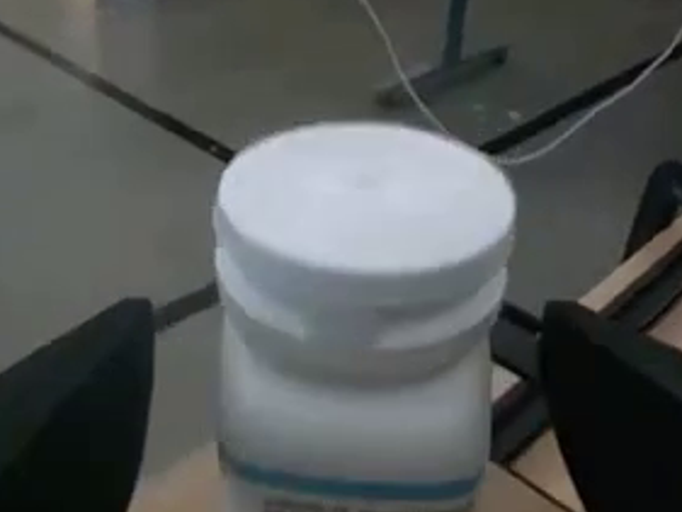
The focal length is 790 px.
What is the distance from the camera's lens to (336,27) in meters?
3.283

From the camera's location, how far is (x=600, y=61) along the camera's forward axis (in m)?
3.054

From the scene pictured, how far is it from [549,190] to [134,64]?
5.282ft

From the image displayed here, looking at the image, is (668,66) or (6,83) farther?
(668,66)

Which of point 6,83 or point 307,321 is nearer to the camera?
point 307,321

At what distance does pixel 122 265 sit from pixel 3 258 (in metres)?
0.298

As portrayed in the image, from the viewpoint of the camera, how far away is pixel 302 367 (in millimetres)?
95

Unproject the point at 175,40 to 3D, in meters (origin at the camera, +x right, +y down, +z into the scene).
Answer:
(-0.672, -0.877, 3.105)

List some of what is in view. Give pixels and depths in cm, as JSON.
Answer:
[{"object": "white cap", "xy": [367, 209], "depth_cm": 9.3}]

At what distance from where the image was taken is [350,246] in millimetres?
89

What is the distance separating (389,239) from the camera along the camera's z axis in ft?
0.296

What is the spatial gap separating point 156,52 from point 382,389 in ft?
10.187

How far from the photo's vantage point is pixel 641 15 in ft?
11.531

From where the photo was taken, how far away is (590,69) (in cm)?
298.0

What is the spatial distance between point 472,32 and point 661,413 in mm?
3363

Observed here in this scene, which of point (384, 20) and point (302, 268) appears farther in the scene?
point (384, 20)

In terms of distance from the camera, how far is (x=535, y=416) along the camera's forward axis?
0.366 meters

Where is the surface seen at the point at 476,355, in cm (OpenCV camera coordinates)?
(1.7, 1.2, 10.0)
